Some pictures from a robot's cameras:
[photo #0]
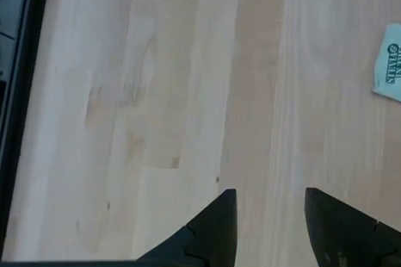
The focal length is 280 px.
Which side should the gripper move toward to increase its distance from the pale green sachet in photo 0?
Left
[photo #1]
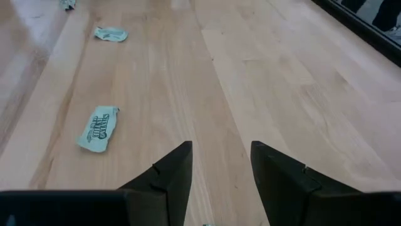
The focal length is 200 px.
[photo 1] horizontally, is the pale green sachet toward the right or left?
Left
